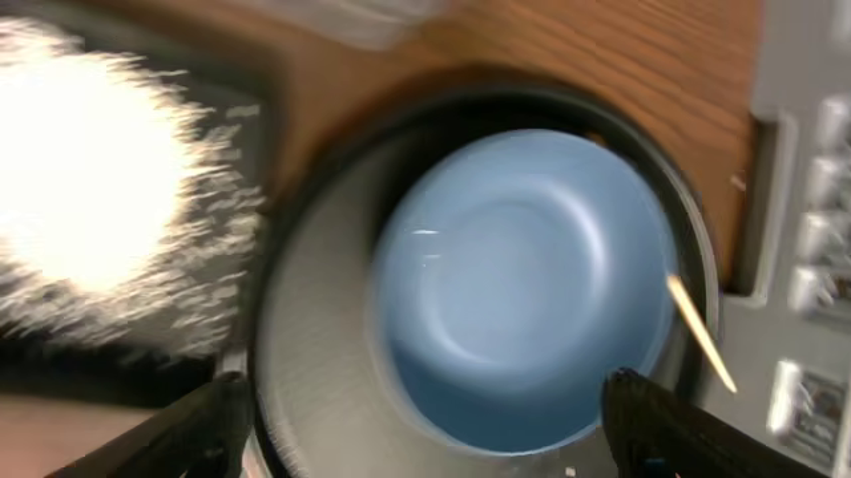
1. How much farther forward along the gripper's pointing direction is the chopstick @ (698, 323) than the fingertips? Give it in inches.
8.3 inches
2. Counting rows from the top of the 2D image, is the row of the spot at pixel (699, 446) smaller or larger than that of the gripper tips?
Larger
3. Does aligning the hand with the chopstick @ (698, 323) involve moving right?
Yes
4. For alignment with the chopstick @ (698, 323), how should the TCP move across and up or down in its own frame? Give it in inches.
8.5 inches right, then 5.6 inches down
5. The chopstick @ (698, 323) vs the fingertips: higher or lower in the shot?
Higher
